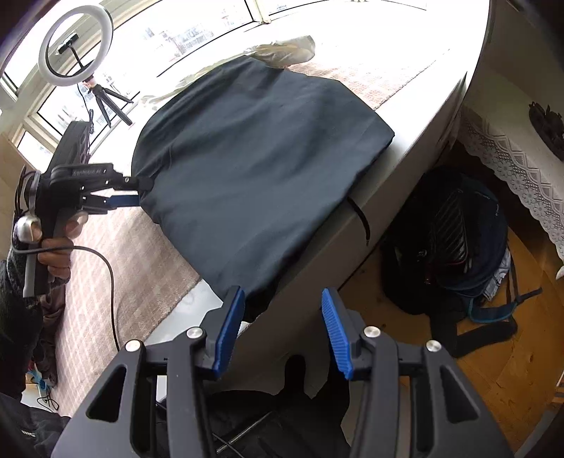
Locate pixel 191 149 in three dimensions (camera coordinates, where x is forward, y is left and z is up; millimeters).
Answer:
(233, 109, 106)

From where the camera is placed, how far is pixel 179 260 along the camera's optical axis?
0.805ft

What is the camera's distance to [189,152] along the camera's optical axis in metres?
0.23

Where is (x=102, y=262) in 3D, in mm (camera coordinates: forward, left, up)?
(293, 321, -47)

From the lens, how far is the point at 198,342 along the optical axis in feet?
0.23

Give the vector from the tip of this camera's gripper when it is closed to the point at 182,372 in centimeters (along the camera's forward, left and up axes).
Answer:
(-7.5, 3.3, -0.7)

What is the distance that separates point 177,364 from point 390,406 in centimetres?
6.6

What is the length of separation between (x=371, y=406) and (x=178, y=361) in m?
0.06

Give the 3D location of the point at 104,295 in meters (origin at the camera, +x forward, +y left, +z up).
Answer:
(0.265, 0.295, -0.099)

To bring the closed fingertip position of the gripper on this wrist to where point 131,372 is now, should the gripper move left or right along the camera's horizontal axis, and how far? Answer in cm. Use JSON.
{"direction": "left", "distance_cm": 5.3}

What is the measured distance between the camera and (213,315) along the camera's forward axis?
3.55 inches

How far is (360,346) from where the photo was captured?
0.07 meters

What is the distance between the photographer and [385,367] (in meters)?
0.05

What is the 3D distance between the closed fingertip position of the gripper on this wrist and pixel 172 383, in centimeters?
8.7

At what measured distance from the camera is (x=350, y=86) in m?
0.28

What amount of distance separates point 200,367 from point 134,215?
0.34 m

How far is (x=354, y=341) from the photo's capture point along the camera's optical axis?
0.07m

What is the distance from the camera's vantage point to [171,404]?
1.68 inches

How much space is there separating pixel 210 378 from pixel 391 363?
0.06m

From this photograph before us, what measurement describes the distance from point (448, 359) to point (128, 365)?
0.373 ft
